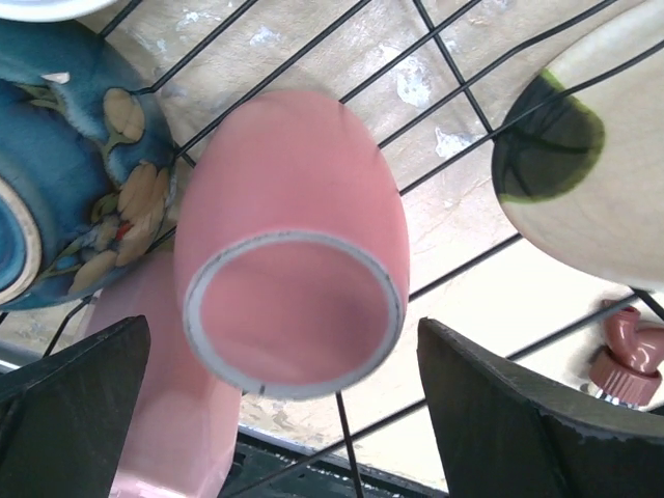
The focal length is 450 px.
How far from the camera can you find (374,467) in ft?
1.26

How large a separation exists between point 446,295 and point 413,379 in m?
0.08

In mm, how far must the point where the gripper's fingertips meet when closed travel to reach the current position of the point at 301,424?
225

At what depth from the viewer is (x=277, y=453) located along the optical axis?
35.6cm

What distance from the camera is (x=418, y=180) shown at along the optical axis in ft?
0.79

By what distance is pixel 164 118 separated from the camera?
18.1 cm

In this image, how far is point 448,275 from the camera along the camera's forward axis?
280 millimetres

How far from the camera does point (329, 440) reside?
358mm

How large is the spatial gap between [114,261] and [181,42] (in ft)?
0.33

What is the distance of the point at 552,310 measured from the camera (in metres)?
0.31

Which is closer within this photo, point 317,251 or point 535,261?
point 317,251

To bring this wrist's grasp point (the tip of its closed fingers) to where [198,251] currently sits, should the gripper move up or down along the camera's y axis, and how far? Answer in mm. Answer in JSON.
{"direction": "up", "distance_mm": 24}

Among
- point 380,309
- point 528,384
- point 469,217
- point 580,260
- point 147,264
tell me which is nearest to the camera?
point 528,384

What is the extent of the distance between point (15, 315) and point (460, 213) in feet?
0.90

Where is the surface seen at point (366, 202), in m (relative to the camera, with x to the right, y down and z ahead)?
(0.009, -0.013, 0.124)

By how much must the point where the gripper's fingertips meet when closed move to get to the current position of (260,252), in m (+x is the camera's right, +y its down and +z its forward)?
(-0.001, -0.024, -0.039)

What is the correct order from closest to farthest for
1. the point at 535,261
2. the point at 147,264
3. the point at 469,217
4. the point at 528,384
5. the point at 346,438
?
the point at 528,384 < the point at 147,264 < the point at 469,217 < the point at 535,261 < the point at 346,438

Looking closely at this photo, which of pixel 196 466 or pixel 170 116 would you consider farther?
pixel 170 116

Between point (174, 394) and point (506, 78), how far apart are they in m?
0.20

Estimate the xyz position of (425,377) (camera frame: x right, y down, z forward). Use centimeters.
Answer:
(2.8, 3.9, 13.8)

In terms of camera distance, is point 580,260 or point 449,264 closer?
point 580,260

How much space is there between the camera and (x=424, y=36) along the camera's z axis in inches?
7.98

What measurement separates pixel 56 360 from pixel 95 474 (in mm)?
31

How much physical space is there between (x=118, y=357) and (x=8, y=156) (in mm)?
68

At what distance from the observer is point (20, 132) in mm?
128

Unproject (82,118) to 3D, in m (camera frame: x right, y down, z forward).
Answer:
(-0.082, -0.043, 0.141)

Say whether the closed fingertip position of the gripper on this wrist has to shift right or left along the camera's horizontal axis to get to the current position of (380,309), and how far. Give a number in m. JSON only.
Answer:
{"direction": "right", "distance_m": 0.029}
